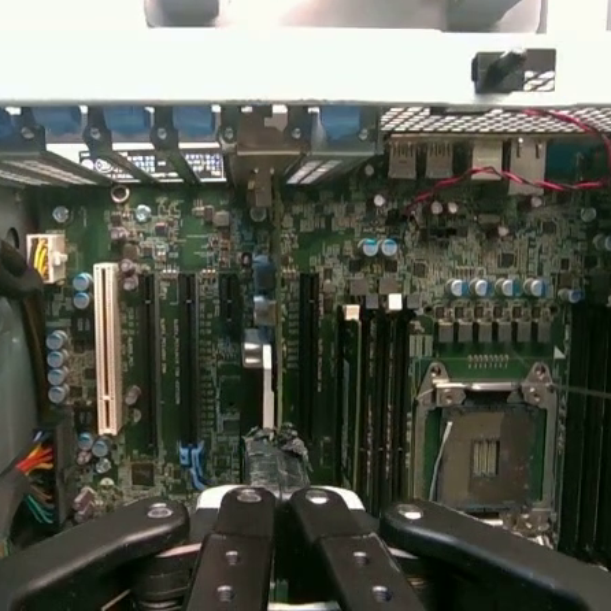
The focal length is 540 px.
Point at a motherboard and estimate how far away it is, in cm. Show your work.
Pixel: (374, 322)
Edges: (47, 312), (575, 352)
Apparent size = √((575 - 47)² + (352 - 312)²) = 530 px
Actual size ≈ 27.6 cm
Distance = focal length · actual size / apparent size = 540 · 27.6 / 530 = 28.1 cm
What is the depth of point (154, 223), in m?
0.27
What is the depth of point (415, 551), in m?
0.09
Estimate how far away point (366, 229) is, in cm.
27.4
